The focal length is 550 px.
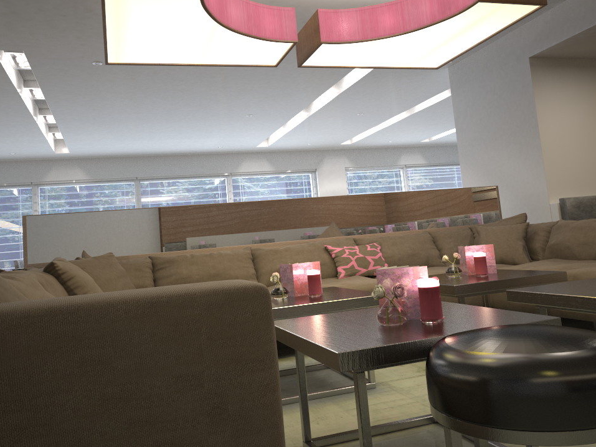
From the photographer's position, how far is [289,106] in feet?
24.1

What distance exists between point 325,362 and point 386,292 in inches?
16.1

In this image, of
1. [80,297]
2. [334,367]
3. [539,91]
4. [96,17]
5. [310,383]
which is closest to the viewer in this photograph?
[80,297]

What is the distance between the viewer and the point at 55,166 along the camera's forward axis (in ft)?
31.8

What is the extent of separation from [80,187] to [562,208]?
8.10 meters

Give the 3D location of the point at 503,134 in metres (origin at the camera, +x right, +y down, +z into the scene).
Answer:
(2.05, -0.88, 5.45)

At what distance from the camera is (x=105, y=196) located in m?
10.1

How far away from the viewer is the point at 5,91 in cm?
564

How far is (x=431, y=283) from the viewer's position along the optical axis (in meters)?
1.62

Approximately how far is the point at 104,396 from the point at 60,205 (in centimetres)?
994

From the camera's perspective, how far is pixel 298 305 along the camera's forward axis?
2366 mm

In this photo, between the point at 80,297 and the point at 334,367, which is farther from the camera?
the point at 334,367

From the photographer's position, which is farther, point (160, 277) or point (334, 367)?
point (160, 277)

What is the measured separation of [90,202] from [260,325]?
990 centimetres

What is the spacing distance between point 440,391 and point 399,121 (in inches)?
324

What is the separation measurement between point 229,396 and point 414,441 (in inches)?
48.8

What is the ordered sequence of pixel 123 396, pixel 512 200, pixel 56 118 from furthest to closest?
pixel 56 118 > pixel 512 200 > pixel 123 396

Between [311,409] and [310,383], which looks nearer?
[311,409]

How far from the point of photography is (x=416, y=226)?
4.54m

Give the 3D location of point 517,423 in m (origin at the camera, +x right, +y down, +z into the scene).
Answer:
(0.40, 0.36, 1.03)

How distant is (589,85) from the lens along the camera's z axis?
522 cm

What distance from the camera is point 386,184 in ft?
39.0

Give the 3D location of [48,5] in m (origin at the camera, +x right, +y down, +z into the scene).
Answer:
(-1.78, -1.55, 3.80)
